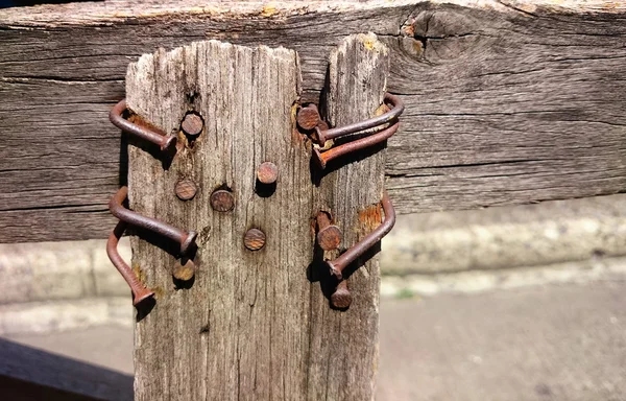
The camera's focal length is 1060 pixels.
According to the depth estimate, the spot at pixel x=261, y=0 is 409 millimeters from the camera.
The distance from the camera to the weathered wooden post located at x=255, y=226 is 408 millimeters.
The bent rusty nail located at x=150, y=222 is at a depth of 394 millimeters.
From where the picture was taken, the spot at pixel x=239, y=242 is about 409 millimeters away.
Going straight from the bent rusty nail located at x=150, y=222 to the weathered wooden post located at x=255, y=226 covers 41 millimeters.
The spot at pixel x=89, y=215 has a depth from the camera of 437 millimeters.
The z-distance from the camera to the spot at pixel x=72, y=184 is 428 millimeters.
